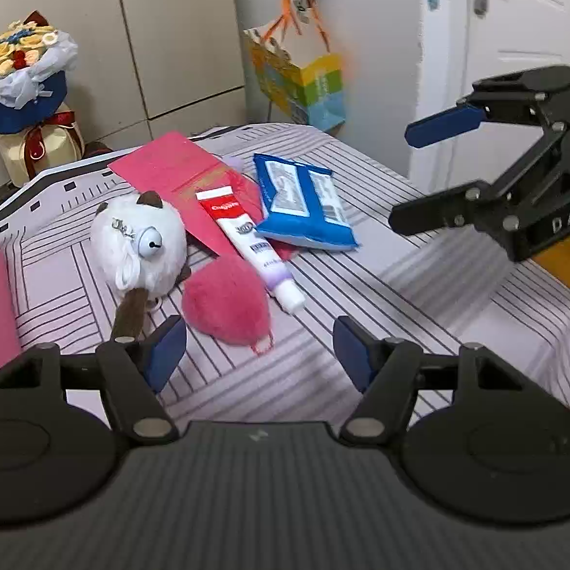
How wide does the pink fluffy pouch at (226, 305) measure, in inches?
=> approximately 2.4 inches
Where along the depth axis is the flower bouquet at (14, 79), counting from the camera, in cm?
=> approximately 49.8 centimeters
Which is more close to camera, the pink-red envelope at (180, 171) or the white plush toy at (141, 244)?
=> the white plush toy
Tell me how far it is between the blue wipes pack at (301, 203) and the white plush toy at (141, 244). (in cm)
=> approximately 13.2 centimeters
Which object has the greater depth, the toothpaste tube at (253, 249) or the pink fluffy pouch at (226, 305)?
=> the toothpaste tube
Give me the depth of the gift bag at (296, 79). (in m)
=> approximately 0.694 meters
